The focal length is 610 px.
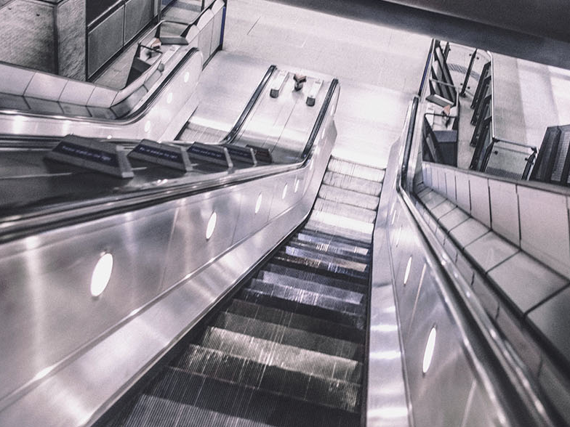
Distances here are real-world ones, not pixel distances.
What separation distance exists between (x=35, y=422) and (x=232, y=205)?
3001mm

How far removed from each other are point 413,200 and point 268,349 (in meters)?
3.05

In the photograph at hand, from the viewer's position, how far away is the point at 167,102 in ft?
38.4

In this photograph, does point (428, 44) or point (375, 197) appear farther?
point (428, 44)

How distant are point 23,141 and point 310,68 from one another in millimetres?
12716

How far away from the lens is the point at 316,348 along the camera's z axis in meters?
4.38

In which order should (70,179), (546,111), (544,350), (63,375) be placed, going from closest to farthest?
(544,350) < (63,375) < (70,179) < (546,111)

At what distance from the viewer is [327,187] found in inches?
457

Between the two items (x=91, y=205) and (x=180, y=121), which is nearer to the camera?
(x=91, y=205)

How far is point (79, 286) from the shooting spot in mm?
2886

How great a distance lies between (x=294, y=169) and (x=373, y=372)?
4639 millimetres

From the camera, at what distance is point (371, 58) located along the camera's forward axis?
697 inches

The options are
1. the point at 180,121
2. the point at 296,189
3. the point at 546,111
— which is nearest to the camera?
the point at 296,189

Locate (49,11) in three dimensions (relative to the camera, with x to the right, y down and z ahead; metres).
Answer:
(-4.00, -3.48, 10.69)

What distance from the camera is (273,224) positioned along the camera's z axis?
746 cm

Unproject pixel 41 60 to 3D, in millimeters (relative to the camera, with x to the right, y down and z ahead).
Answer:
(-4229, -2698, 11000)

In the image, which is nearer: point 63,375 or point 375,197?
point 63,375

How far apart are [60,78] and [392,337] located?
279 inches

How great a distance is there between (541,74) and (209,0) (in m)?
10.2

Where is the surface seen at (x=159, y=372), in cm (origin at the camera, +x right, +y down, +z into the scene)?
(-69, 89, 358)

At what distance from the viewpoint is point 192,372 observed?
3674 mm

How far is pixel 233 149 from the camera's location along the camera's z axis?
753 cm

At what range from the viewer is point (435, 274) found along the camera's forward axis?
2943mm
